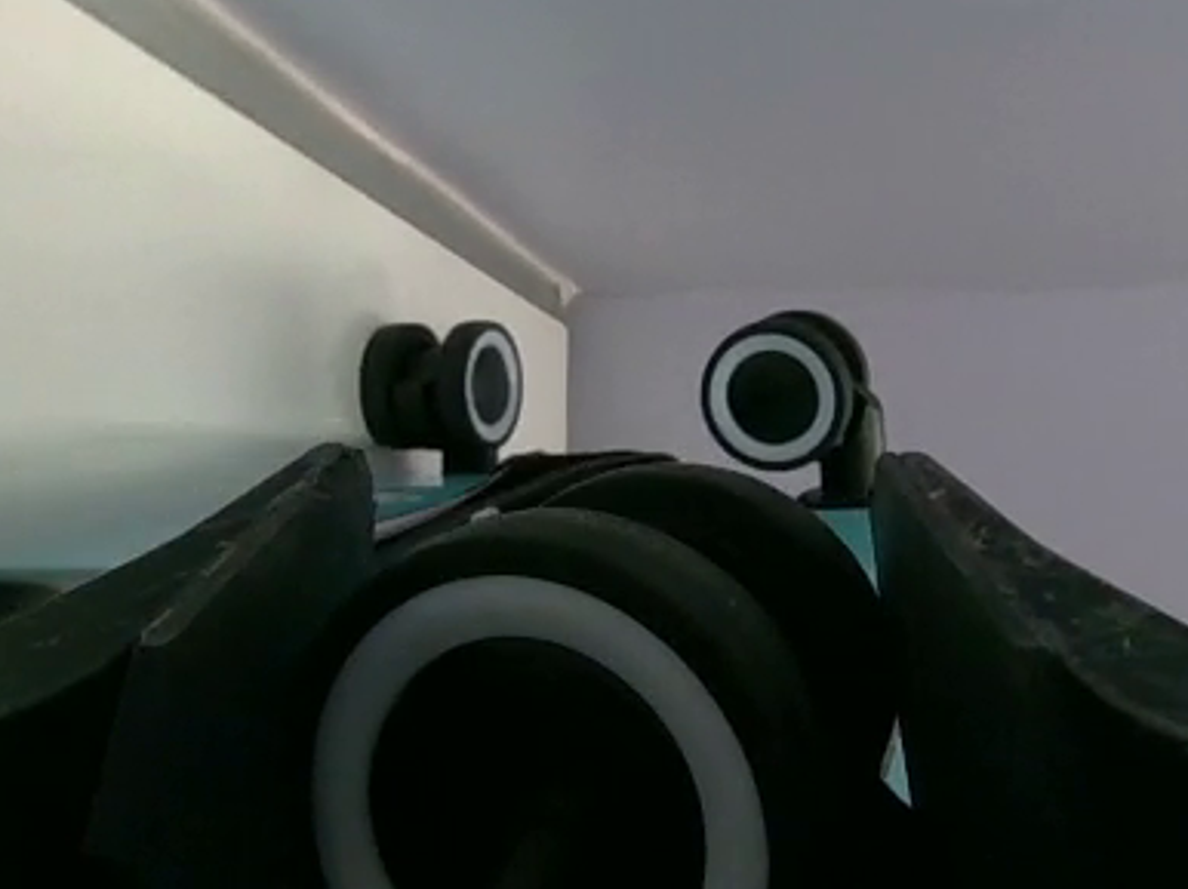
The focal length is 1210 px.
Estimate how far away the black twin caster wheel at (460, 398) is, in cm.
52.9
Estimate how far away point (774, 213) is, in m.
0.657
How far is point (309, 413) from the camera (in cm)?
44.8
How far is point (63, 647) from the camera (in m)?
0.085
